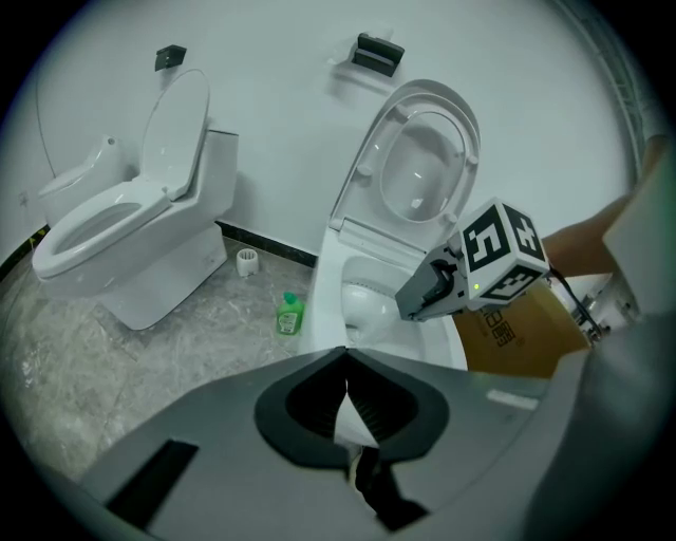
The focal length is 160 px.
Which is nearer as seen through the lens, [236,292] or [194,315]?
[194,315]

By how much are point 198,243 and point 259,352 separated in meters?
0.51

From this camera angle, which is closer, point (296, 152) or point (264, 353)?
point (264, 353)

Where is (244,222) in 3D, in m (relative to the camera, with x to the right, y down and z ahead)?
(-0.553, -0.272, 0.831)

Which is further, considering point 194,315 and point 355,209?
point 194,315

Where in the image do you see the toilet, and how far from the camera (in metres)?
(332, 284), 0.294 metres

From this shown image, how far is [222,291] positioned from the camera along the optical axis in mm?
632

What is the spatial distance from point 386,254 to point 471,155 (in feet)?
1.31

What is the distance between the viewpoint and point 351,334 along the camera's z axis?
21.77 inches

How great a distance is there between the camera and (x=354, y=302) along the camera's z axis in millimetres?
510

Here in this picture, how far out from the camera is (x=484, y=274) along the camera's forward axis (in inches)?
4.75

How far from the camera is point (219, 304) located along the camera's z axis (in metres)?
0.58

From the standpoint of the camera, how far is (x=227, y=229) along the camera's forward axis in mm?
858

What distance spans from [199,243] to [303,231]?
506 millimetres

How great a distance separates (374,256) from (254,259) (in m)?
0.60

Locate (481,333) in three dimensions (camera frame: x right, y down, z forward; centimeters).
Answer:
(58.7, 26.8, 50.6)

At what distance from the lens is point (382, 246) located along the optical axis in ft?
1.52

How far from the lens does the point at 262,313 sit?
0.63m
